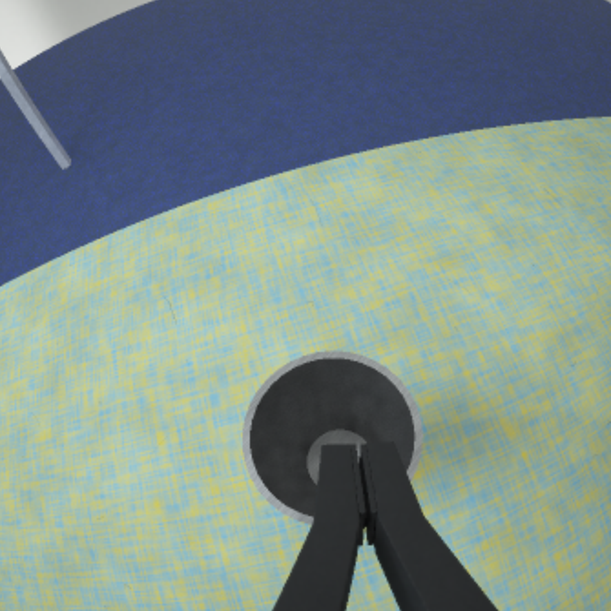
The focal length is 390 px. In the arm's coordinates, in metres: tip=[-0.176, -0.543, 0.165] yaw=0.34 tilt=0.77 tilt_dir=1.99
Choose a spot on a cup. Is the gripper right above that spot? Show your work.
Cup: at (323, 414)
Where the gripper would land if it went straight down: (354, 481)
Offset right in the image ~ -0.016 m
Offset up in the image ~ 0.036 m
Image right, in the arm's axes = (cos(yaw), sin(yaw)) = (cos(0.34), sin(0.34)) = (0.943, 0.333)
Image up, in the arm's axes = (-sin(yaw), cos(yaw)) = (-0.333, 0.943)
Move = offset right * image right + offset up * image up = -0.016 * (0.943, 0.333) + 0.036 * (-0.333, 0.943) = (-0.027, 0.029) m
Goal = tip + move = (-0.176, -0.543) + (-0.027, 0.029) = (-0.203, -0.514) m
Distance to move = sqrt((-0.027)**2 + 0.029**2) = 0.040 m
Lined up (within 0.02 m)? 0.040 >= 0.02, so no
